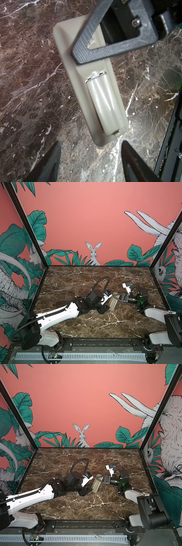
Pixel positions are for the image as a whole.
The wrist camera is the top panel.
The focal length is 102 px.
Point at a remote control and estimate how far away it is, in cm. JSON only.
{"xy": [94, 67], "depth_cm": 10.1}
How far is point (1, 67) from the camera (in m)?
0.274
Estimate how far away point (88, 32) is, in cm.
8.8
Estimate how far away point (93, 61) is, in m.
0.094
